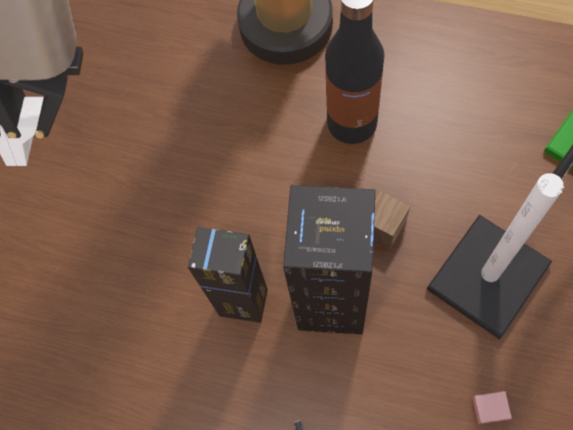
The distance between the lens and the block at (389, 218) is 75.7 centimeters.
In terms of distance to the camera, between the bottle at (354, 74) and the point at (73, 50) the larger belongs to the bottle at (354, 74).
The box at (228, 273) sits 60.3 centimeters from the camera.
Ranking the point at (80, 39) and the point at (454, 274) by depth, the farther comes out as the point at (80, 39).
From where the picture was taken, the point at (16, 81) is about 36.8 centimeters away.
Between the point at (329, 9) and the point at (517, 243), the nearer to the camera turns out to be the point at (517, 243).
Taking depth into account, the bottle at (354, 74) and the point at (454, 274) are 23.6 centimeters apart.
